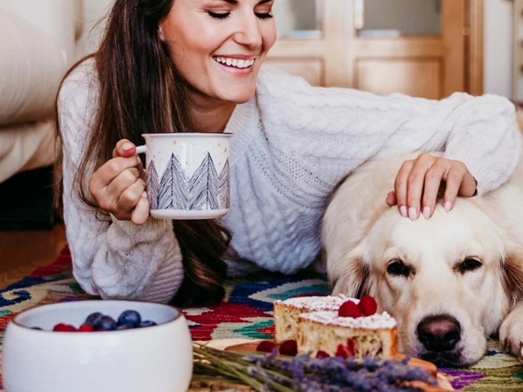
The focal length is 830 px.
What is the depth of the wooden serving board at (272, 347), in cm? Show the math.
Edge pixels: (228, 340), (450, 379)
Physical span ≈ 28.1 cm
Span in the image = sqrt((450 - 228)^2 + (379 - 340)^2) = 225 px
Depth = focal length * physical span / span in the image = 830 * 28.1 / 225 = 103.7 cm
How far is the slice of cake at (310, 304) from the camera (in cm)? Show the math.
Edge pixels: (272, 315), (356, 300)
Physical span ≈ 12.4 cm
Span in the image = sqrt((356 - 272)^2 + (315 - 300)^2) = 85 px
Depth = focal length * physical span / span in the image = 830 * 12.4 / 85 = 121.1 cm
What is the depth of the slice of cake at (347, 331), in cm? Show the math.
Edge pixels: (297, 326), (397, 328)
Physical span ≈ 13.5 cm
Span in the image = sqrt((397 - 297)^2 + (328 - 326)^2) = 100 px
Depth = focal length * physical span / span in the image = 830 * 13.5 / 100 = 112.0 cm
